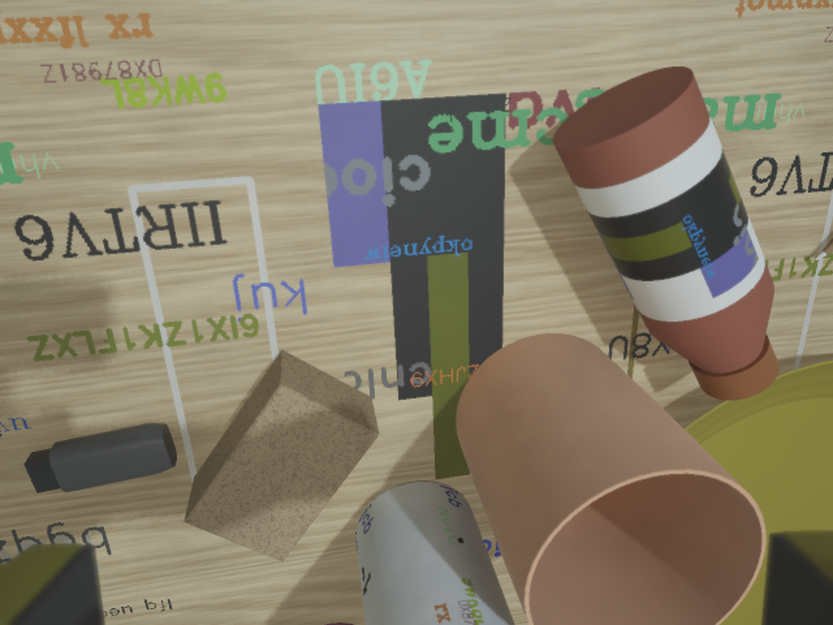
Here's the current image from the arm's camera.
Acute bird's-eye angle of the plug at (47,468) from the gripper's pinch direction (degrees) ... 6°
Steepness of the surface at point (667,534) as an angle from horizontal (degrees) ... 89°
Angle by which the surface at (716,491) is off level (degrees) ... 90°
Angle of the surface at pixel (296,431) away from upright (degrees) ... 90°
